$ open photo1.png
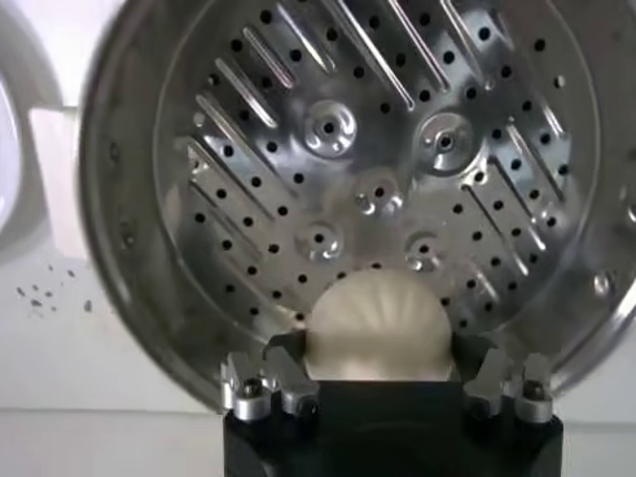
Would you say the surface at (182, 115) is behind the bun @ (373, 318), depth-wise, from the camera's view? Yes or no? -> yes
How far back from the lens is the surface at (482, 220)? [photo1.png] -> 10.7 inches
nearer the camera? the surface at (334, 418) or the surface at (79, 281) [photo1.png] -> the surface at (334, 418)
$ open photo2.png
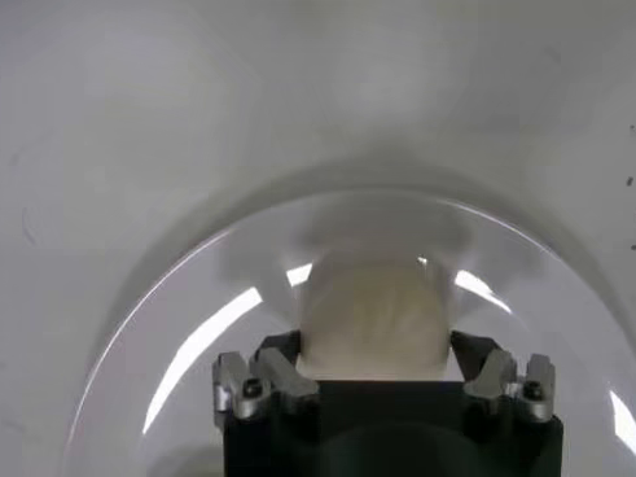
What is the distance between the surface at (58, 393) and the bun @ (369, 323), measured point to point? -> 7.2 inches
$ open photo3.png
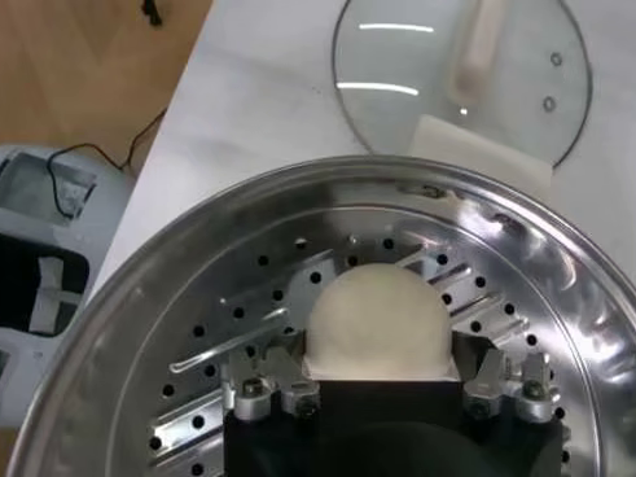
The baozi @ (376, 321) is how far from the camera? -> 8.7 inches
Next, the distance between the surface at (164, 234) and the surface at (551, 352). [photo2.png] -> 9.2 inches
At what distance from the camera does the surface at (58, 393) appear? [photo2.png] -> 10.0 inches
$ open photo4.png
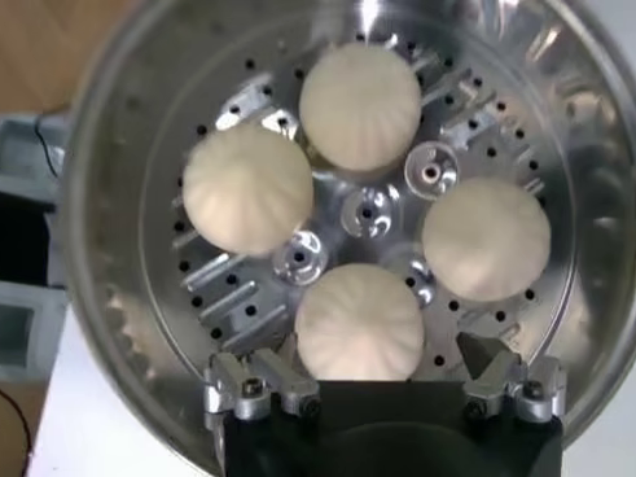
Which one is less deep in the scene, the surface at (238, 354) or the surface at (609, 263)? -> the surface at (609, 263)
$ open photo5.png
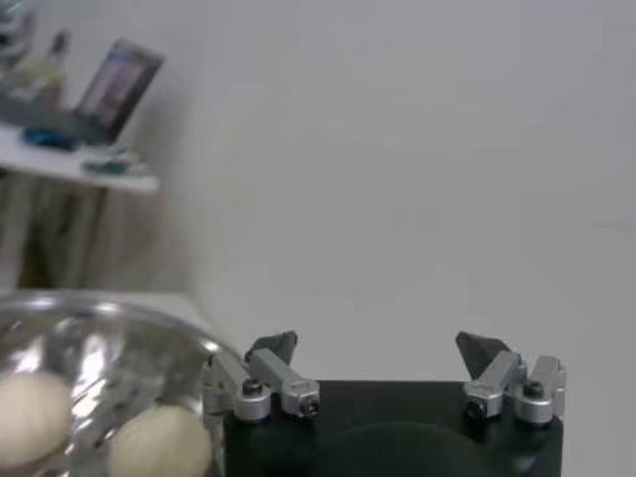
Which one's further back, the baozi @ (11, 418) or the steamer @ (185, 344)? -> the steamer
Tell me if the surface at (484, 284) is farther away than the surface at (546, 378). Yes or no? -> yes
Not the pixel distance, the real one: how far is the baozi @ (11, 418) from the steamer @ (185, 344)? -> 5.6 inches
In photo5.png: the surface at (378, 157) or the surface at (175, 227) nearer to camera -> the surface at (378, 157)
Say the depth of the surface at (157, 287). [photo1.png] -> 10.2 inches
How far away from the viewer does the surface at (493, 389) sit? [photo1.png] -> 5.8 inches
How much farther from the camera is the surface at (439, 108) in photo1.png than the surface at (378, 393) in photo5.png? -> 3.4 inches
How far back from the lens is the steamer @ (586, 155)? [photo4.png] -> 9.6 inches
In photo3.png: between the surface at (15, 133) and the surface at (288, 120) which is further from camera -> the surface at (15, 133)
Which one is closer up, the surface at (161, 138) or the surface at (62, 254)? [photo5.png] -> the surface at (161, 138)
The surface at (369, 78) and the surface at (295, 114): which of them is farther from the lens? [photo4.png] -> the surface at (295, 114)
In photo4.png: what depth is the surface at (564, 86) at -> 9.6 inches
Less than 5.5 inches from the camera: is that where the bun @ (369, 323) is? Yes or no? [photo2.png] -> no
